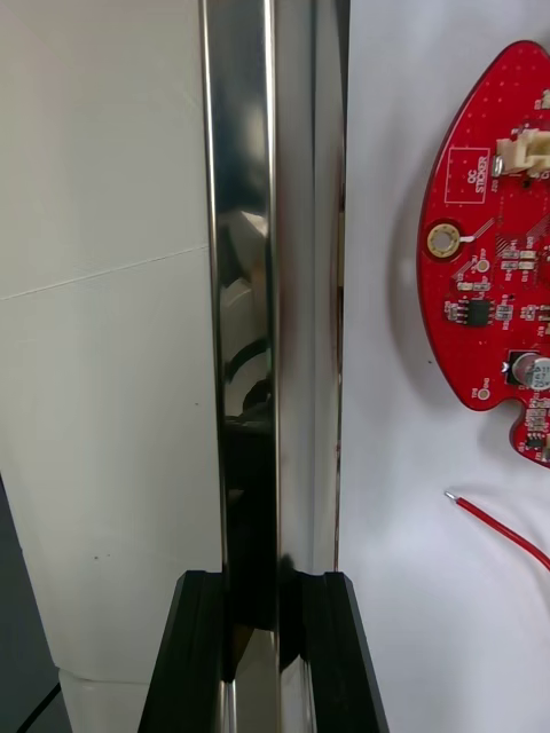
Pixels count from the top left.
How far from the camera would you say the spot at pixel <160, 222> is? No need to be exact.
Around 11 cm.
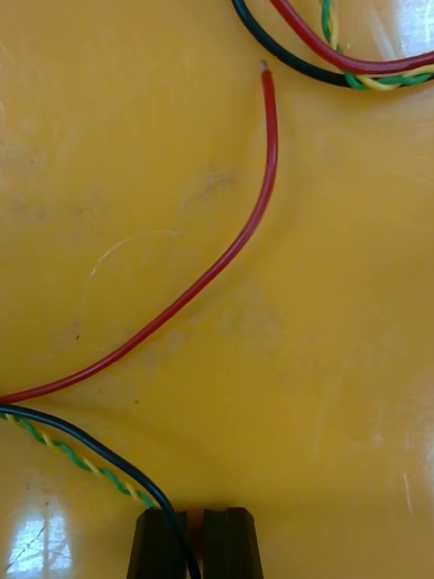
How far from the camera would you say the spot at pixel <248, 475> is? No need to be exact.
Around 10 cm.
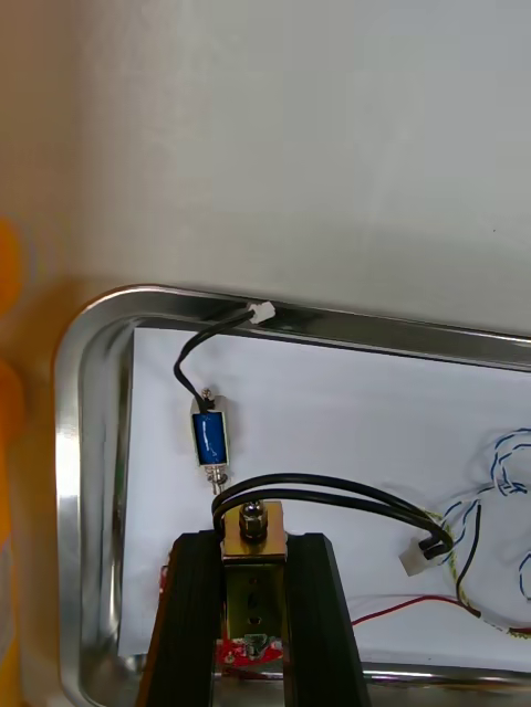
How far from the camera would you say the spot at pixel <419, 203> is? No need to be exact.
Around 18 cm.
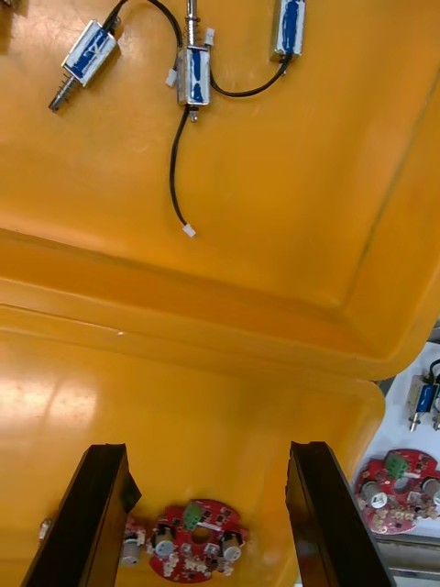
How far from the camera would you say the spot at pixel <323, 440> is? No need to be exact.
Around 26 cm.
